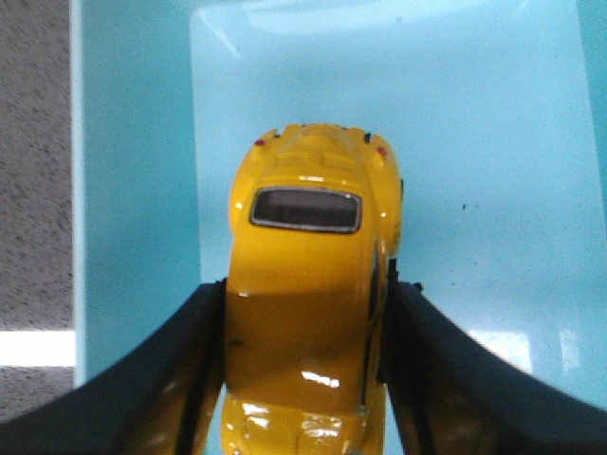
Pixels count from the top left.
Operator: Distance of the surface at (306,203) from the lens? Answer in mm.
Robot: 107
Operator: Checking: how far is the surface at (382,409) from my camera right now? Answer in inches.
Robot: 4.6
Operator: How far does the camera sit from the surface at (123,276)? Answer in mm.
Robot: 204
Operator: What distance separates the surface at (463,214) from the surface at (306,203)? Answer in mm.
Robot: 177
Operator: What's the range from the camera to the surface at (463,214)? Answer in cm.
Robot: 26.0
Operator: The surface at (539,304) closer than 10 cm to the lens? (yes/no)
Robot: no
